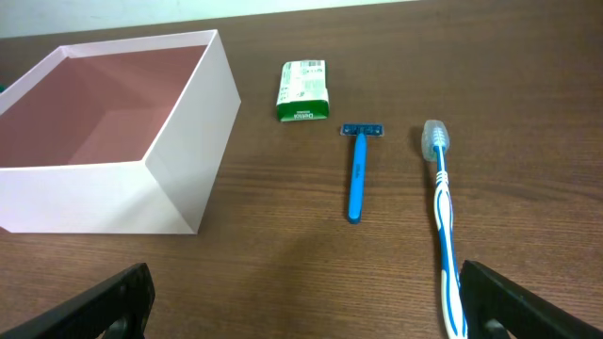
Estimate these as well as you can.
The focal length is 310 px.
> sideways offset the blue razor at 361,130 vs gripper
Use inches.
Maybe 2.4 inches to the right.
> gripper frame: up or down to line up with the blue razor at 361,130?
In the gripper frame, the vertical direction toward the blue razor at 361,130 is down.
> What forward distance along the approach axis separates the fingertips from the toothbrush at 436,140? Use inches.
The toothbrush at 436,140: 7.2 inches.
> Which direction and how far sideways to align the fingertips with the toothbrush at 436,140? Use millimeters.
Roughly 120 millimeters to the right for the toothbrush at 436,140.
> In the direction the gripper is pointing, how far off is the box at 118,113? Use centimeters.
Around 32.7 centimeters to go.
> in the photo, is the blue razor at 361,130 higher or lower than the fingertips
The blue razor at 361,130 is higher in the photo.
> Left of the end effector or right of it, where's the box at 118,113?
I'd say left.
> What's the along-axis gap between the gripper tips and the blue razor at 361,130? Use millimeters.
Roughly 227 millimeters ahead of the tips.
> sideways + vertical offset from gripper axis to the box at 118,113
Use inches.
The sideways and vertical offset from the gripper's axis to the box at 118,113 is 9.6 inches to the left and 1.2 inches down.
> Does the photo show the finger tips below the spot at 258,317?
No.
